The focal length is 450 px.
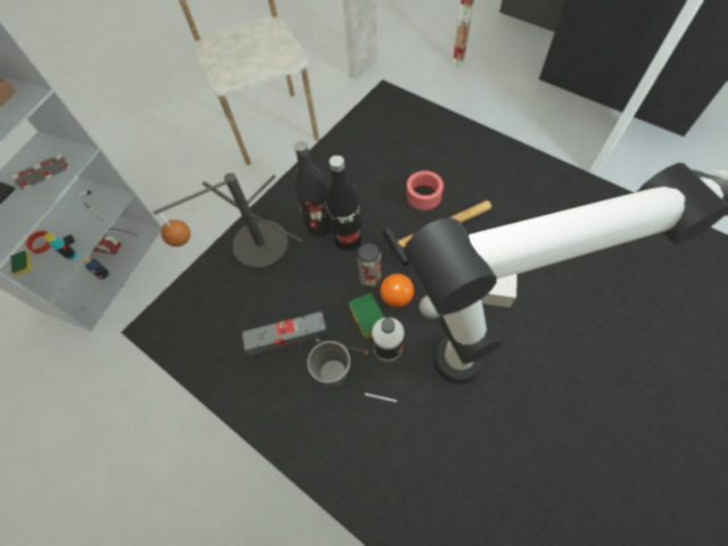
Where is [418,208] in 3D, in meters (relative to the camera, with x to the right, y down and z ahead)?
(0.150, -0.178, 1.245)

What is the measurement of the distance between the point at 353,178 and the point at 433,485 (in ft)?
2.73

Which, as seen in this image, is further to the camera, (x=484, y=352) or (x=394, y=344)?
(x=394, y=344)

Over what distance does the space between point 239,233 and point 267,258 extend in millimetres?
119

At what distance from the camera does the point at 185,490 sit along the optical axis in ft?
5.22

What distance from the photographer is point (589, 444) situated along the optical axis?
936 mm

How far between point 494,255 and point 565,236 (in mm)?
111

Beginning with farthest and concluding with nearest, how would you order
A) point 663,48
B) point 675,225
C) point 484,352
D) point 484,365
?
point 663,48, point 484,365, point 484,352, point 675,225

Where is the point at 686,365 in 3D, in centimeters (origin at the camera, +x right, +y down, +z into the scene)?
(72.1, 20.7, 100.4)

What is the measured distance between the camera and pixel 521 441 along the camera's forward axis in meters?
0.94

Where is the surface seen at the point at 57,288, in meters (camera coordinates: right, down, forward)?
(-1.160, 0.058, 1.699)

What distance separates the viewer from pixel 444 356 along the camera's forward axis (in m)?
1.00

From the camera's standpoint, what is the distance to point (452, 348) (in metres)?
0.92

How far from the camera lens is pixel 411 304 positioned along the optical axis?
3.637 ft

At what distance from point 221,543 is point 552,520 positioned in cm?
113.9

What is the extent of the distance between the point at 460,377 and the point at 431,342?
0.11 metres

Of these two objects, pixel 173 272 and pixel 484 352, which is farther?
pixel 173 272

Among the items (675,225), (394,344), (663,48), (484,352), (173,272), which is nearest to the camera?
(675,225)

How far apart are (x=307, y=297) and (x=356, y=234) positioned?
0.660 feet

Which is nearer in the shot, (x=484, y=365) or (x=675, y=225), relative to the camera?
(x=675, y=225)

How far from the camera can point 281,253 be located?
1182 millimetres

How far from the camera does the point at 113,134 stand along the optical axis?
2470mm

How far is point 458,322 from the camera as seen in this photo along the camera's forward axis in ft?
2.30
